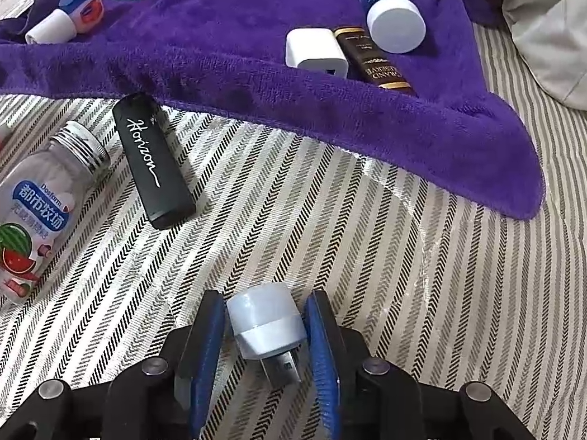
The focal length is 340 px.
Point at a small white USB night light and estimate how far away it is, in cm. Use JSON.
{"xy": [266, 322], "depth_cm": 10.2}
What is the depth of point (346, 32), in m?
0.19
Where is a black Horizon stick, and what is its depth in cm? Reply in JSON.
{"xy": [154, 163], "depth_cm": 14.5}
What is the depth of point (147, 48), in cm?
14.6
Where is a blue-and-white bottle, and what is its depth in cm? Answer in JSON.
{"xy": [388, 6], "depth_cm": 16.6}
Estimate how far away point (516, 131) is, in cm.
11.9
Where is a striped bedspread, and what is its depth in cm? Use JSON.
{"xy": [425, 280], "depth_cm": 12.9}
